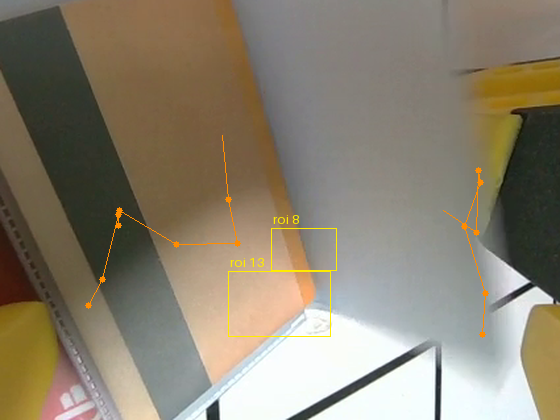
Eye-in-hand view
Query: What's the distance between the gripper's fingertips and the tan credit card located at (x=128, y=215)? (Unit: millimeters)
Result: 38
